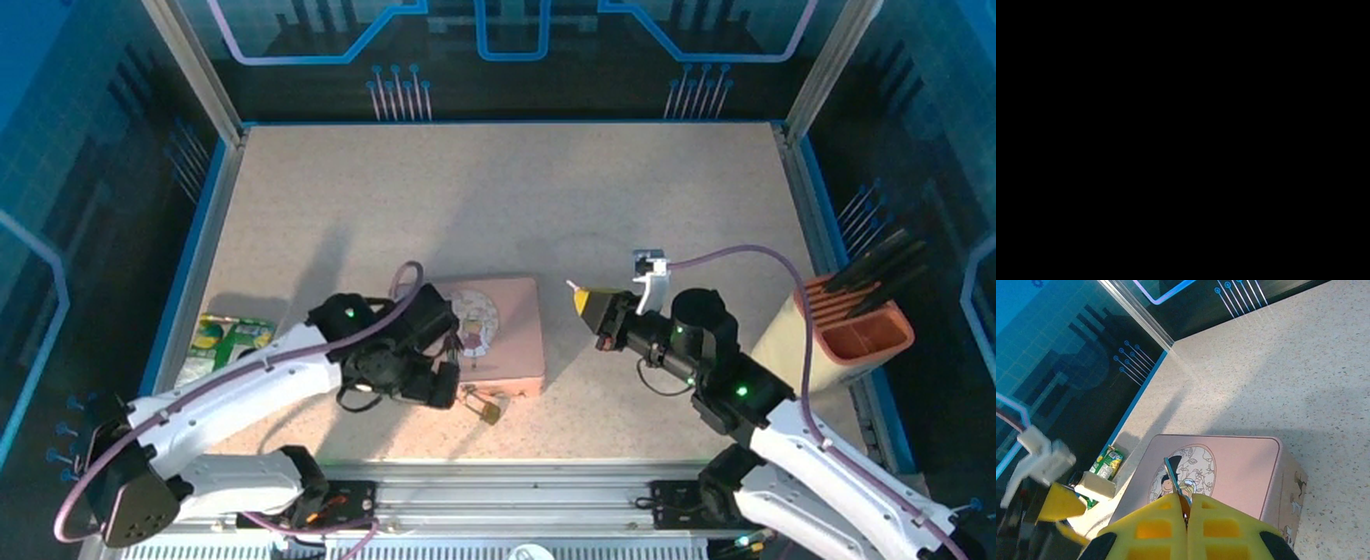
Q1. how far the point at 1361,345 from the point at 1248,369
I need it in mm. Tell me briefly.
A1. Around 195 millimetres.

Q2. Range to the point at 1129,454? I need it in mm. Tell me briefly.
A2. Looks like 623 millimetres.

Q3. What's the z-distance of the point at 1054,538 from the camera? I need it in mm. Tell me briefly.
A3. Approximately 206 millimetres.

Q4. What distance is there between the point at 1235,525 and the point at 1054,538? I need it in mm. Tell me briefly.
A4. Best guess: 204 millimetres.

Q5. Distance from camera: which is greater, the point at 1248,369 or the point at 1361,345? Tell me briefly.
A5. The point at 1248,369 is farther.

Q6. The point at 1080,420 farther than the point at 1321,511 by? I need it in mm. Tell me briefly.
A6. Roughly 490 millimetres farther from the camera.

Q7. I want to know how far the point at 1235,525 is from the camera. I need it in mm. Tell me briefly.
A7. I'd estimate 70 millimetres.

